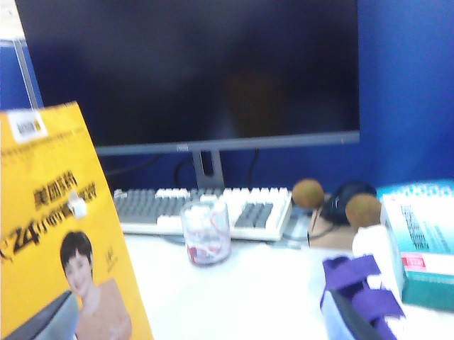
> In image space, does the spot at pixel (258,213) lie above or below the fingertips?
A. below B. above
B. above
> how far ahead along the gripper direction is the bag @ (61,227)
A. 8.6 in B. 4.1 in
B. 4.1 in
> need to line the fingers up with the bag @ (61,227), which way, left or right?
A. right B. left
B. left
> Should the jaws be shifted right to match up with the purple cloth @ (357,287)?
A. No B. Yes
B. Yes
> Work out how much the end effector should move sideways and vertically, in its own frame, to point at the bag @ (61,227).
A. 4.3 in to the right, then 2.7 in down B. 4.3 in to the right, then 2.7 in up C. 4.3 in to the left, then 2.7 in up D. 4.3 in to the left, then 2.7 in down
D. 4.3 in to the left, then 2.7 in down
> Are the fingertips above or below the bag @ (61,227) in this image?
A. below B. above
A. below
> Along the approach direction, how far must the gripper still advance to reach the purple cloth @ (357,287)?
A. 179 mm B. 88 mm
A. 179 mm
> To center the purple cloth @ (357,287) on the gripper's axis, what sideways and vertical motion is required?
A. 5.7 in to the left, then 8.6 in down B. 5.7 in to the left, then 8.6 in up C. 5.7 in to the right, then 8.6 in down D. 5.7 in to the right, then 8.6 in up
C. 5.7 in to the right, then 8.6 in down
